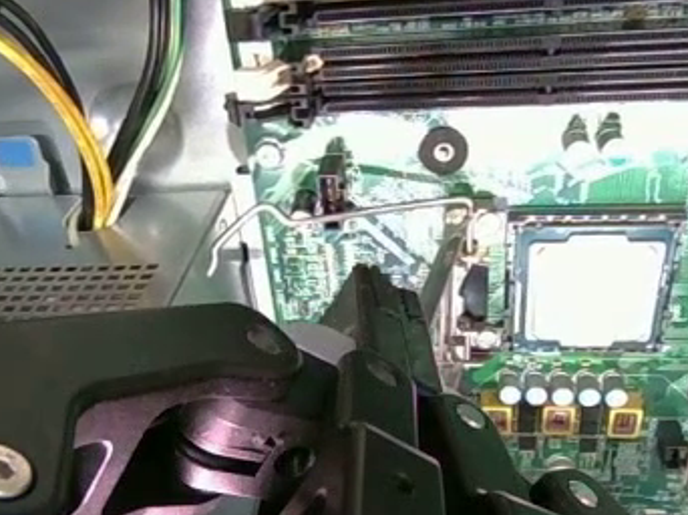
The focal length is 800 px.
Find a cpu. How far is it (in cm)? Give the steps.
Pixel: (592, 286)
Edge pixels: (516, 285), (668, 285)
Span in pixels = 668 - 516 = 152 px
Physical span ~ 3.8 cm
Depth = focal length * physical span / span in pixels = 800 * 3.8 / 152 = 20.0 cm
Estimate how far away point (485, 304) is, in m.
0.217
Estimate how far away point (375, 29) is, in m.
0.177
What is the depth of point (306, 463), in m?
0.112
